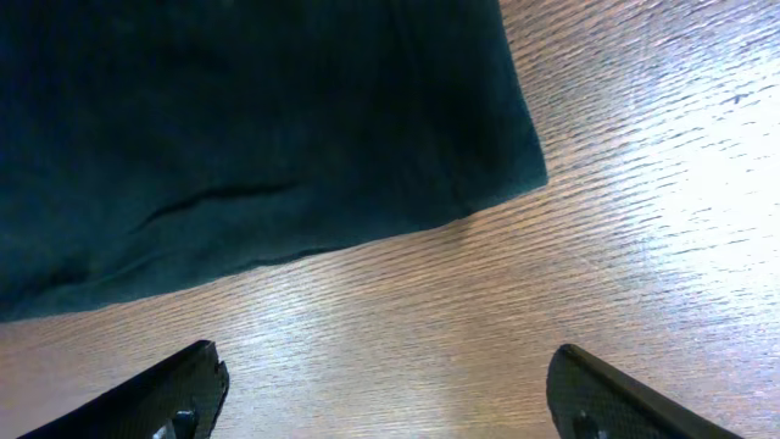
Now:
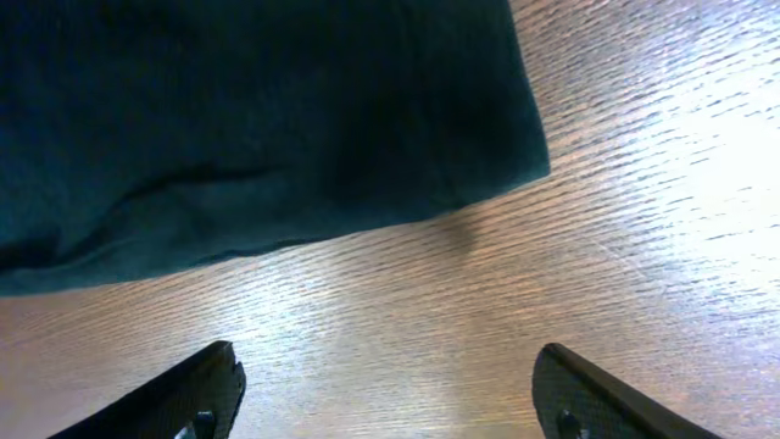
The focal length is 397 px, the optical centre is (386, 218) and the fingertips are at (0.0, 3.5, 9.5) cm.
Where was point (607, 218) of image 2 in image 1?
[587, 234]
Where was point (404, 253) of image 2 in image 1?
[404, 264]
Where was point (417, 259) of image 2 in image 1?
[416, 269]
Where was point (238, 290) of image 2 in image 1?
[249, 298]
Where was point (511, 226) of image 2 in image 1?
[501, 240]
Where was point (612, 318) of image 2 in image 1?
[594, 325]
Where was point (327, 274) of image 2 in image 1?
[333, 283]
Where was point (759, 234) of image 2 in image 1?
[720, 250]
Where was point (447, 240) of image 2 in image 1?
[444, 253]
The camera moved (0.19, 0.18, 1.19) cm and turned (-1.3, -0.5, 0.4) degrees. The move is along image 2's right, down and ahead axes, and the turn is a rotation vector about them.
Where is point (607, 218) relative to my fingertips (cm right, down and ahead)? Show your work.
Same point in image 1: (587, 234)
Lens distortion: small
Corrected for the turn = (587, 234) rotated by (1.3, 0.5, -0.4) degrees = (591, 224)
Disparity in x = 591 - 607 = -16 px
Pixels from centre = 591 - 386 = 205 px
Depth = (focal length · move right - pixels from centre · move ahead) / disparity = (397 · 0.19 - 205 · 1.19) / (-16) = (75.43 - 243.95) / (-16) = -168.52 / (-16) = 10.5 cm
Right of the camera = (x - centre x) · depth / focal length = (607 - 386) · 10.5 / 397 = 5.8 cm
Down from the camera = (y - centre y) · depth / focal length = (218 - 218) · 10.5 / 397 = 0.0 cm
Offset = (right, down, depth) - fingertips = (5.8, 0.0, 10.5) - (0.0, 3.5, 9.5) = (5.8, -3.5, 1.0) cm
Between the fingers? no
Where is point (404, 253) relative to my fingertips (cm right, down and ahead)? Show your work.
Same point in image 1: (404, 264)
Lens distortion: small
Corrected for the turn = (404, 264) rotated by (1.3, 0.5, -0.4) degrees = (408, 255)
Disparity in x = 408 - 404 = 4 px, too small to triangulate
Depth ≈ 12.4 cm
Right of the camera = (x - centre x) · depth / focal length = (404 - 386) · 12.4 / 397 = 0.6 cm
Down from the camera = (y - centre y) · depth / focal length = (253 - 218) · 12.4 / 397 = 1.1 cm
Offset = (right, down, depth) - fingertips = (0.6, 1.1, 12.4) - (0.0, 3.5, 9.5) = (0.6, -2.4, 2.9) cm
Between the fingers? no
